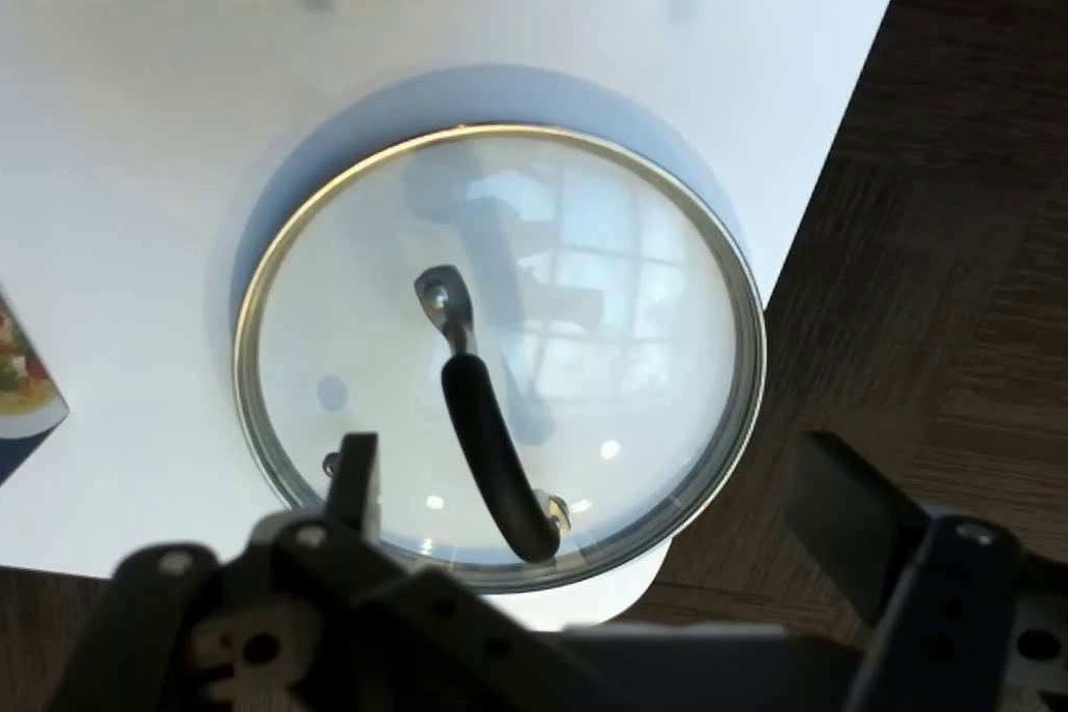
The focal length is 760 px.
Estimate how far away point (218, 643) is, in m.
0.11
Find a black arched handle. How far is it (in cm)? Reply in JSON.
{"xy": [517, 508], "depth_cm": 16.4}
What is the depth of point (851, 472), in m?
0.14
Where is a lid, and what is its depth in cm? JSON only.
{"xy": [614, 334], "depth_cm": 23.3}
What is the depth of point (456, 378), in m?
0.17
